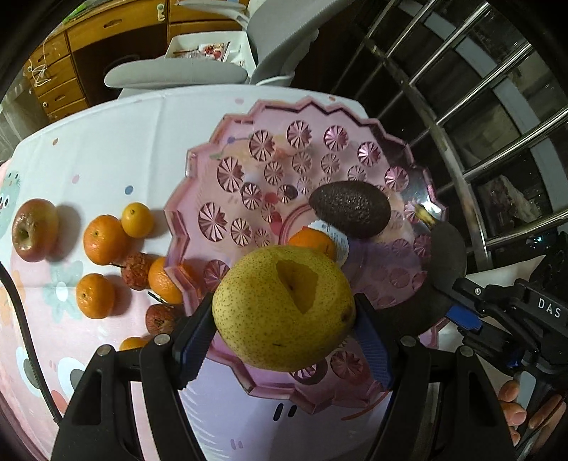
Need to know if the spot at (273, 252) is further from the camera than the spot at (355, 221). no
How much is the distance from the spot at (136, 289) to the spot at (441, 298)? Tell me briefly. 237 millimetres
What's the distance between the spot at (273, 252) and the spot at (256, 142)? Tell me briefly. It comes to 118 millimetres.
